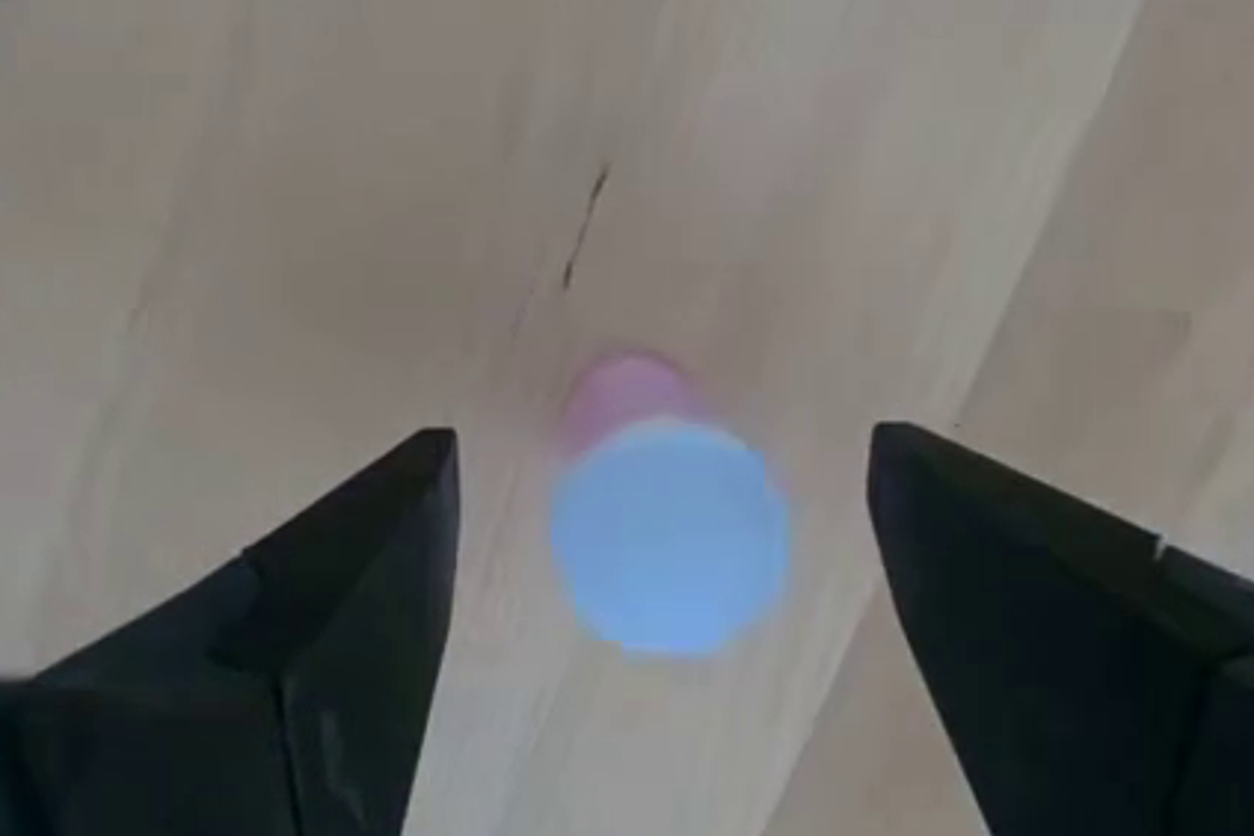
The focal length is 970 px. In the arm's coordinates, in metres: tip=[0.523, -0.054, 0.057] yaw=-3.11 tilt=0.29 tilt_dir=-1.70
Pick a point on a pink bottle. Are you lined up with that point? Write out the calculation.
Pink bottle: pixel (659, 508)
Where the gripper would land: (664, 483)
Offset right in the picture ≈ -0.001 m
Offset up in the picture ≈ -0.002 m
Picture right, in the arm's axes = (cos(yaw), sin(yaw)) = (cos(-3.11), sin(-3.11)) = (-1.000, -0.032)
Picture up, in the arm's axes = (-sin(yaw), cos(yaw)) = (0.032, -1.000)
Move = offset right · picture right + offset up · picture up = -0.001 · (-1.000, -0.032) + (-0.002) · (0.032, -1.000) = (0.001, 0.002) m
New position = tip + move = (0.523, -0.054) + (0.001, 0.002) = (0.524, -0.052) m
Distance to move = √(0.001² + 0.002²) = 0.002 m
Lined up (within 0.02 m)? 0.002 < 0.02, so yes
